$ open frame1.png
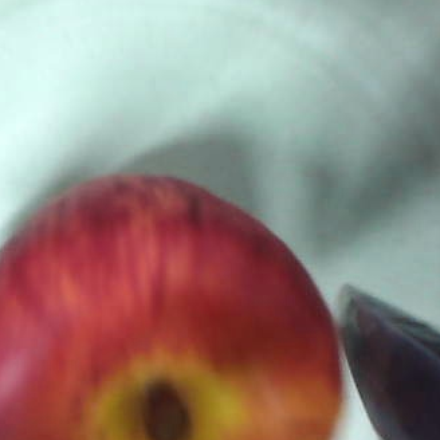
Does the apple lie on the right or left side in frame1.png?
Left.
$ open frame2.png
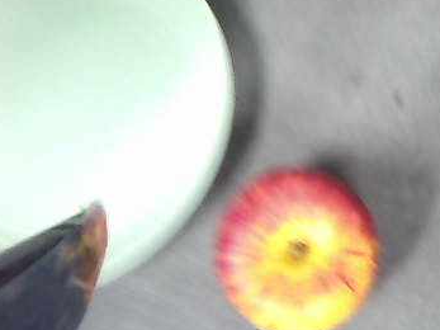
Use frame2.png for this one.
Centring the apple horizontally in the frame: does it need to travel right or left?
Left.
